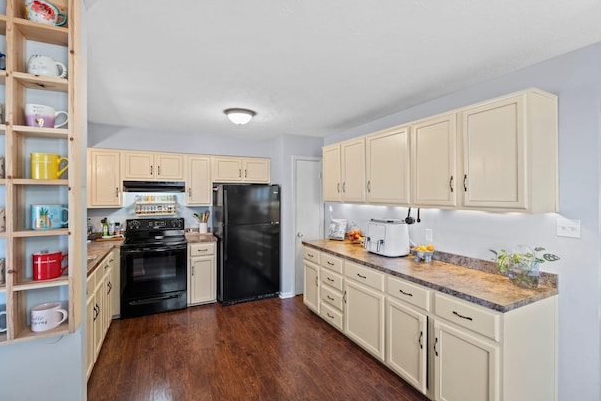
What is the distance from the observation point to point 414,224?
303 cm

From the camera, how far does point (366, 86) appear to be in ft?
8.11

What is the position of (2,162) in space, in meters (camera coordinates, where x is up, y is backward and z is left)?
(0.16, -1.20, 1.26)

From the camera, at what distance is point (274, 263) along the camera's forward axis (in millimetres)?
4272

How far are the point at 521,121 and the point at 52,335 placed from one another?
2.77 meters

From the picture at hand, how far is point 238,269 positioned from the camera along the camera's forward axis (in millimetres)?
4009

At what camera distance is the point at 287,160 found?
433 cm

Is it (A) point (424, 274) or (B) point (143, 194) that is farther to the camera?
(B) point (143, 194)

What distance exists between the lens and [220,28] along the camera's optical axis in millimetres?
1614

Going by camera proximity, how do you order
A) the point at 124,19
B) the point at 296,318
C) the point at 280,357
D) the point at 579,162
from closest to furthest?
the point at 124,19
the point at 579,162
the point at 280,357
the point at 296,318

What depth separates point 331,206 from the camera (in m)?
4.54

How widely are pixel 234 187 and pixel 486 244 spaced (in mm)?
3009

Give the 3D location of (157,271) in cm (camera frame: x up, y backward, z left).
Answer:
(-92, -367, 185)

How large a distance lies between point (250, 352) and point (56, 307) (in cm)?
190

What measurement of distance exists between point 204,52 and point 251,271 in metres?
3.00

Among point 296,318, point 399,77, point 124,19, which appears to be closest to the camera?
point 124,19

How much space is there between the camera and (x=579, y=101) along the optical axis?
1829 millimetres

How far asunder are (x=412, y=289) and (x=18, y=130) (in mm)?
2474

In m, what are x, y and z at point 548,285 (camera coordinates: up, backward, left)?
(-0.59, -1.94, -1.71)

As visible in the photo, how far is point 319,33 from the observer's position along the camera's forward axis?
1658 millimetres

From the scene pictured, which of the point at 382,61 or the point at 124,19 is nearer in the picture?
the point at 124,19

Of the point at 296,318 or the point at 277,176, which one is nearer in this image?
the point at 296,318

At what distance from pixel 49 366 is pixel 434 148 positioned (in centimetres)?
277
